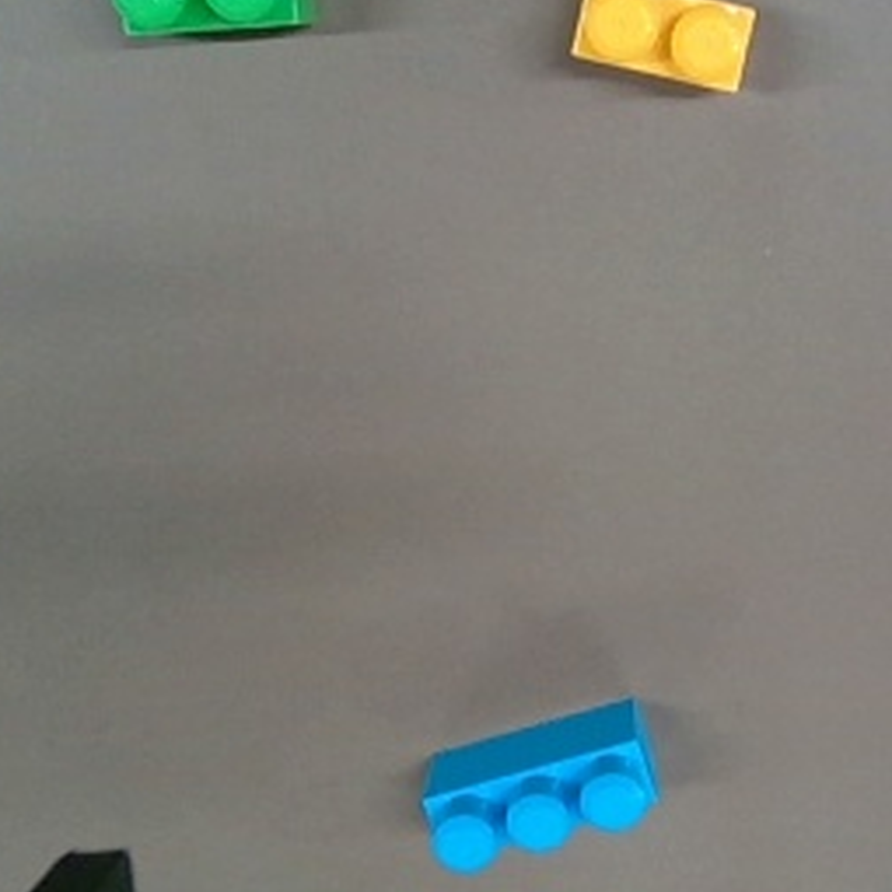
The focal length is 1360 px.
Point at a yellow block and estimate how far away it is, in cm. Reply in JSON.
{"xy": [655, 29], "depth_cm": 48.4}
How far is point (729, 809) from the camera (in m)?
0.61
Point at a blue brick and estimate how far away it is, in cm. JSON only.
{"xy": [522, 788], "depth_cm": 56.4}
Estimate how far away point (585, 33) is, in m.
0.48
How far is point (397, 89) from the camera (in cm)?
52.7
